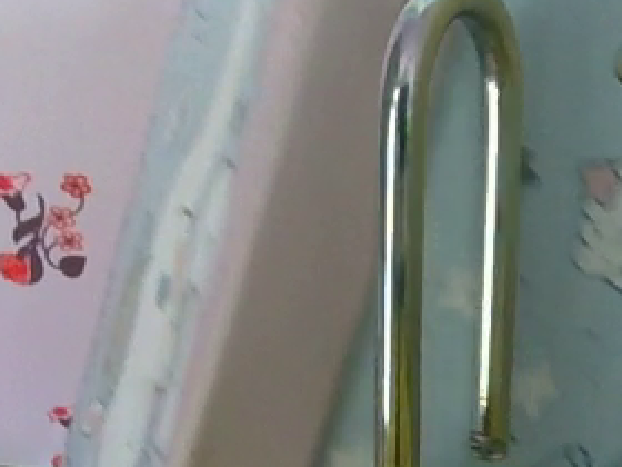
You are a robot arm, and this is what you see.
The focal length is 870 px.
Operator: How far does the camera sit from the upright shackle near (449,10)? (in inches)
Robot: 3.2 in.
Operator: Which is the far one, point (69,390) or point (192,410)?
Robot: Point (69,390).
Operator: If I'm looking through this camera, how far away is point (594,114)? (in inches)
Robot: 4.0 in.
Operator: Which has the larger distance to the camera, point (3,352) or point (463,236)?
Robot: Point (3,352).
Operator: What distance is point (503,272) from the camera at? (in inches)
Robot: 3.8 in.
